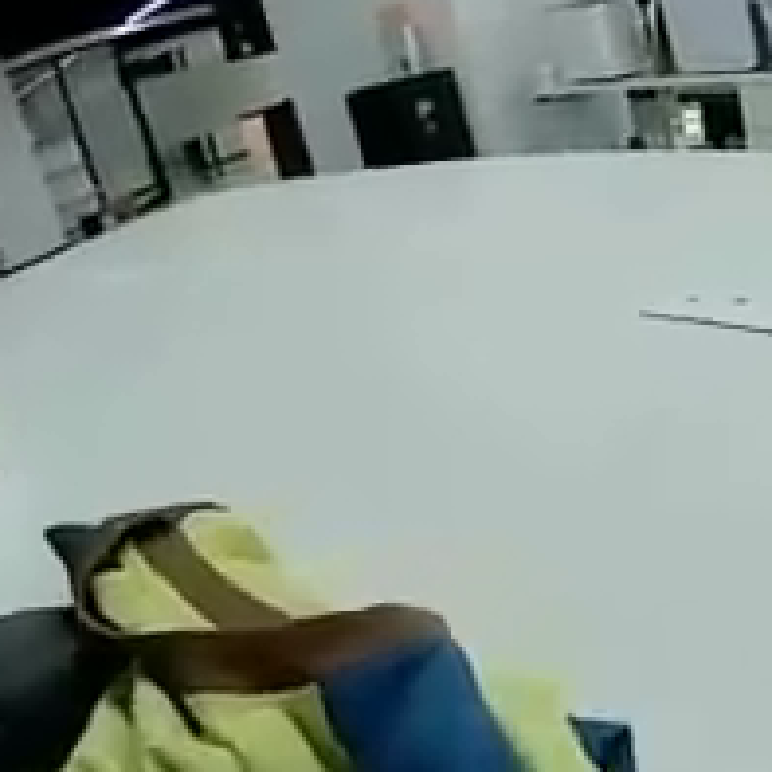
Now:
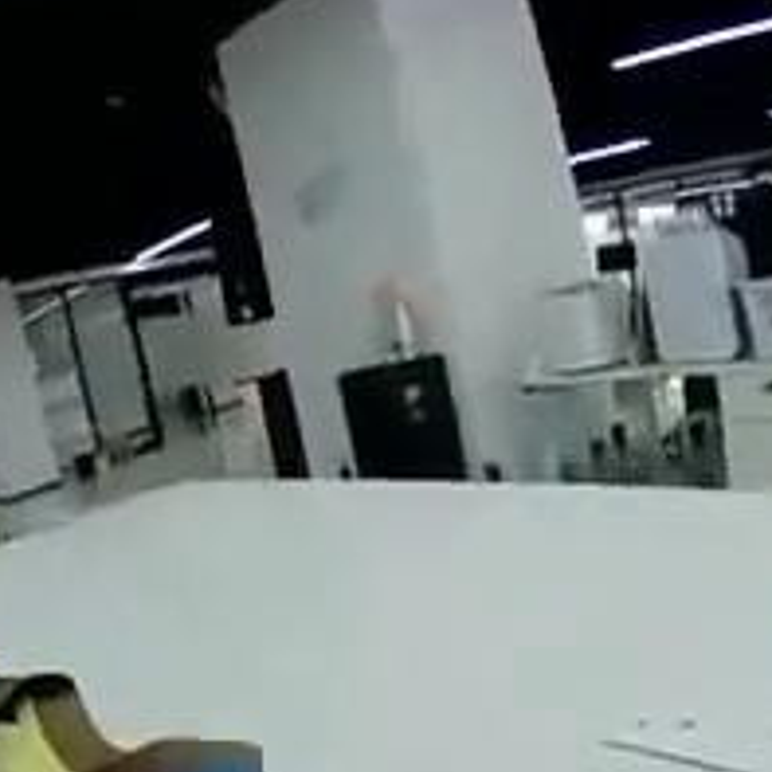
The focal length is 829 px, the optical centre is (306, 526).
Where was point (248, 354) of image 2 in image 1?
[251, 88]
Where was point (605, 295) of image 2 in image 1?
[618, 11]
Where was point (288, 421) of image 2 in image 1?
[295, 147]
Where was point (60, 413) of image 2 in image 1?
[62, 178]
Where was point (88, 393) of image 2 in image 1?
[88, 157]
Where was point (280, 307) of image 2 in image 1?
[280, 40]
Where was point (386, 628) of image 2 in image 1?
[413, 262]
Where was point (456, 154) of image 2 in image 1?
out of view
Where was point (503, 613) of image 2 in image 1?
[534, 240]
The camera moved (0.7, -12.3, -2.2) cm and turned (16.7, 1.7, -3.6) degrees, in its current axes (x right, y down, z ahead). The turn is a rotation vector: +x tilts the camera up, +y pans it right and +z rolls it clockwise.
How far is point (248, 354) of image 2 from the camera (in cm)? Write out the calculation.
In image 1: (251, 88)
Lens distortion: too large to triangulate
Depth ~ 400.2 cm
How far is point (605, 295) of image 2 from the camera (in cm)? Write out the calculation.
In image 1: (618, 11)
Lens distortion: too large to triangulate
Depth ~ 256.1 cm
